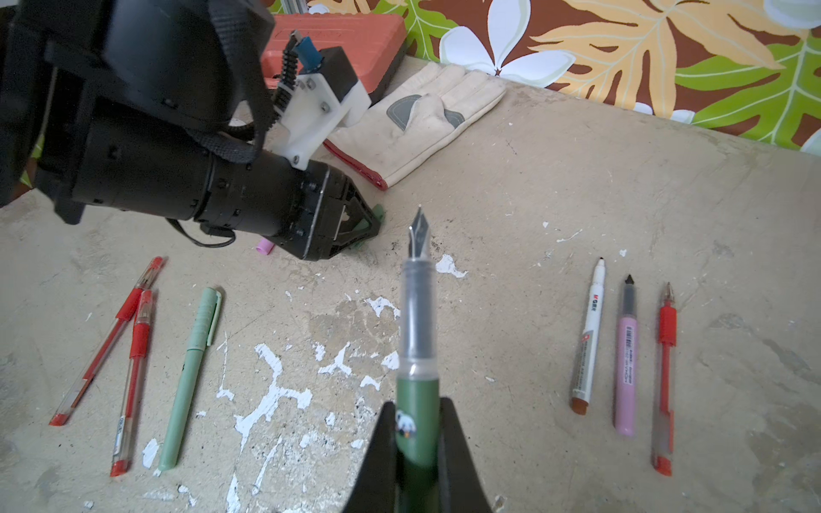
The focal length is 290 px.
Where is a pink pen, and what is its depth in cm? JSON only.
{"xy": [628, 326], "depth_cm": 22.4}
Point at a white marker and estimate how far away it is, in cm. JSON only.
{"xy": [583, 387], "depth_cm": 20.5}
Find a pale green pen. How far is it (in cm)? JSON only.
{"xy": [201, 337], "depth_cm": 25.1}
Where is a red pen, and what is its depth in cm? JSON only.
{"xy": [124, 442], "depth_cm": 21.7}
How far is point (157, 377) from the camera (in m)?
0.25
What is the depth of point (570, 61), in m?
0.42
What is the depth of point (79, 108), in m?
0.12
